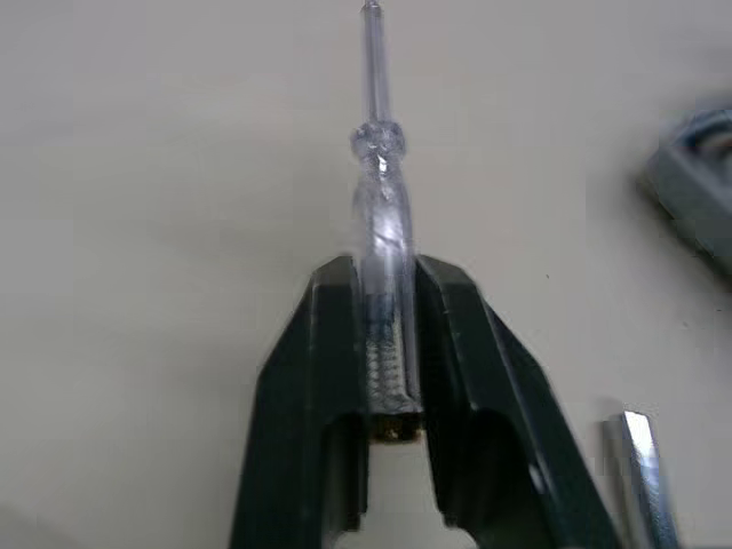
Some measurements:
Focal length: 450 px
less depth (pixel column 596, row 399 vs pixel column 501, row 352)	pixel column 501, row 352
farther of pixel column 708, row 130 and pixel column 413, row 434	pixel column 708, row 130
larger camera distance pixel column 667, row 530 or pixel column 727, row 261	pixel column 727, row 261
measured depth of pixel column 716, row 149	14.5 cm
